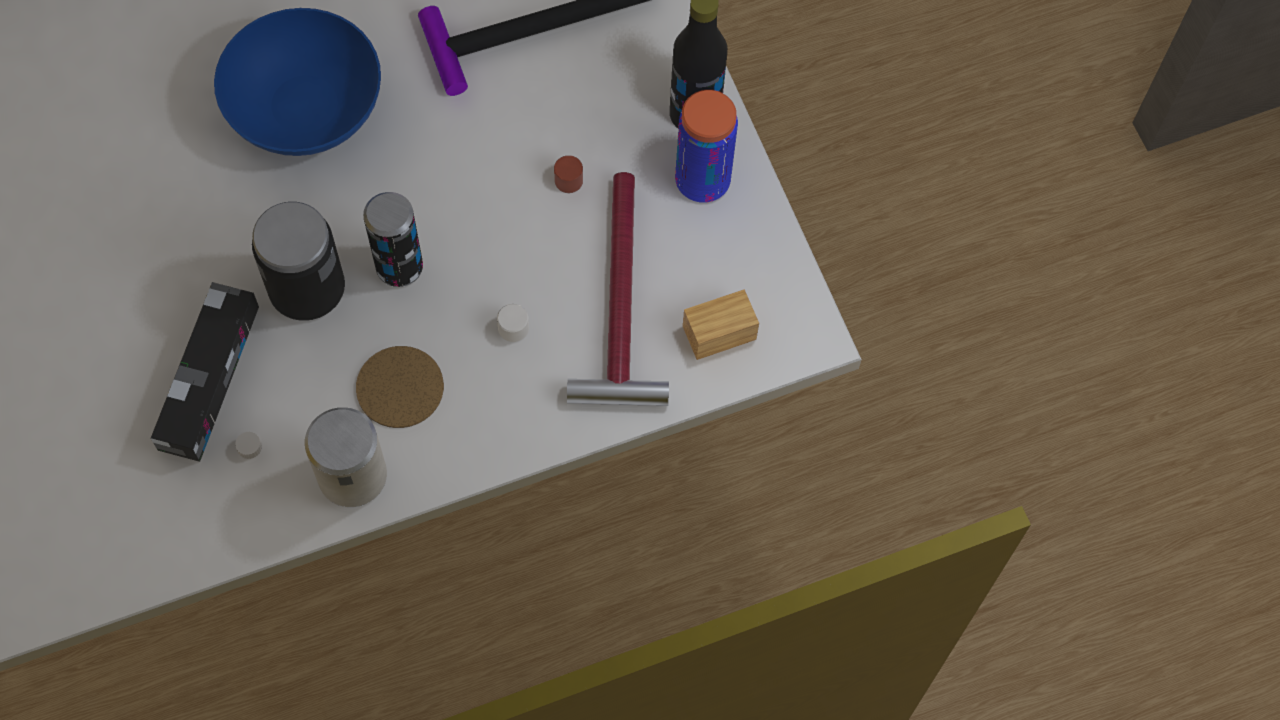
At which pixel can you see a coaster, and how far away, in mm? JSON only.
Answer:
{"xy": [399, 386], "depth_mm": 2179}

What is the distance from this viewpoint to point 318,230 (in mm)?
2107

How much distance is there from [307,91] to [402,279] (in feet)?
0.913

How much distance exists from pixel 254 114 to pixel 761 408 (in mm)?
1117

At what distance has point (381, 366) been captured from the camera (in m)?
2.188

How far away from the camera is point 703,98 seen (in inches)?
84.84

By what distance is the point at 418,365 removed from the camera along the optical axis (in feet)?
7.181

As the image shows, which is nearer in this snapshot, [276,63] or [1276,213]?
[276,63]

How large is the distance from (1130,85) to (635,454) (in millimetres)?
1074

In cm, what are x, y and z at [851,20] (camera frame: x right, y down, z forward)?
(36.3, -58.2, 342.9)

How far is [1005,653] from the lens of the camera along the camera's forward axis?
9.839 feet

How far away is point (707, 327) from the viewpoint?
216.8cm

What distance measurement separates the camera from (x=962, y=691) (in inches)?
117.13

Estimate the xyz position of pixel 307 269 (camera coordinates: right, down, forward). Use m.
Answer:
(-0.350, -0.095, 2.107)

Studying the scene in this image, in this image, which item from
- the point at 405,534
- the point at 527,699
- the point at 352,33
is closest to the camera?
the point at 527,699

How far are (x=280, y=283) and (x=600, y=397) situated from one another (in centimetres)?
36.2

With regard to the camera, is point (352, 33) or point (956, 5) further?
point (956, 5)

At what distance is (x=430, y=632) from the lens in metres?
2.996
